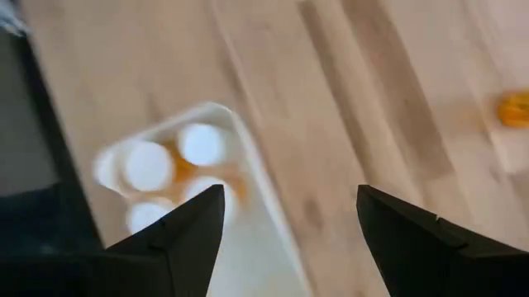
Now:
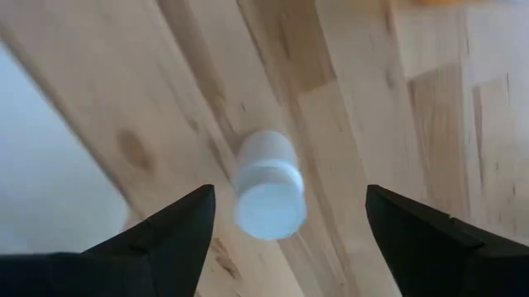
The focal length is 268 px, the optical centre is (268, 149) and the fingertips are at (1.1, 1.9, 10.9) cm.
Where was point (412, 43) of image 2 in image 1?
[509, 150]
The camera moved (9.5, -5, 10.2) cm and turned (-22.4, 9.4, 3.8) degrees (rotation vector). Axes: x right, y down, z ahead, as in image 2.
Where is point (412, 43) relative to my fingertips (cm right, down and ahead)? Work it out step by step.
Match in image 1: (509, 150)
Lens distortion: small, but the point shifts too little to triangulate reliably
Estimated depth ~ 17.5 cm
Right of the camera = (x - centre x) * depth / focal length = (412 - 268) * 17.5 / 268 = 9.4 cm
Down from the camera = (y - centre y) * depth / focal length = (43 - 149) * 17.5 / 268 = -6.9 cm
Offset = (right, down, depth) - fingertips = (9.4, -6.9, 17.5) - (1.1, 1.9, 10.9) = (8.3, -8.8, 6.6) cm
Between the fingers? no
